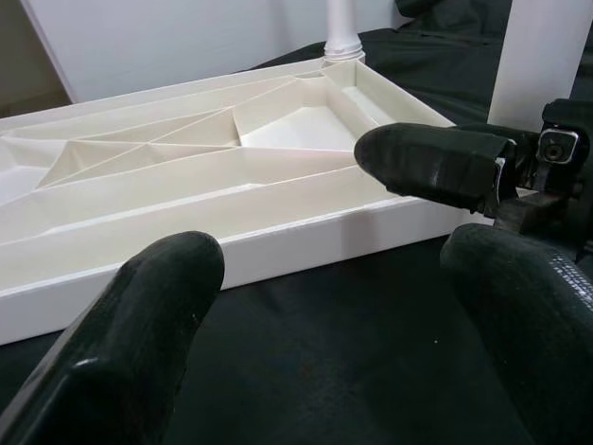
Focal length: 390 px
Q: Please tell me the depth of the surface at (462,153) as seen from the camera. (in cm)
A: 11.8 cm
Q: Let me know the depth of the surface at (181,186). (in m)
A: 0.286 m
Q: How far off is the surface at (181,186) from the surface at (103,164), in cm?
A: 6.8 cm
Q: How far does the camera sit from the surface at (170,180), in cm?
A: 28.3 cm
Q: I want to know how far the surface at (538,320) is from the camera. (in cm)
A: 6.8 cm
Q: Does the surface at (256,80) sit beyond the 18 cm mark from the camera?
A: yes
